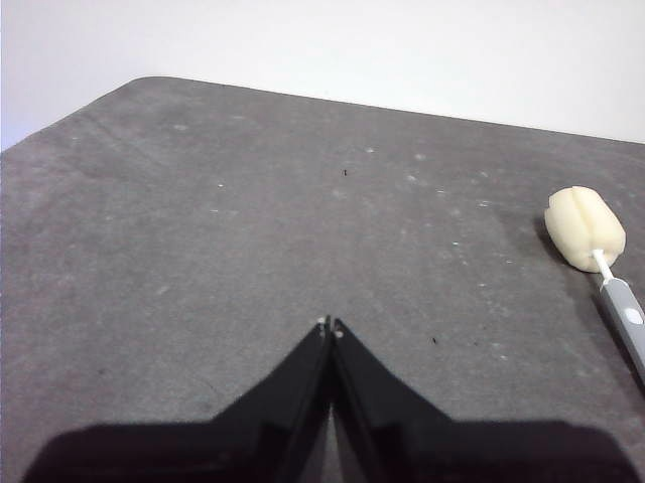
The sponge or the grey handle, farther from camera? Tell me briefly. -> The sponge, by depth.
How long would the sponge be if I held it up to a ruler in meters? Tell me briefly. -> Best guess, 0.079m.
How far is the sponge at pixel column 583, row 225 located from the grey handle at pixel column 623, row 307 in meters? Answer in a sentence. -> I'd say 0.082m.
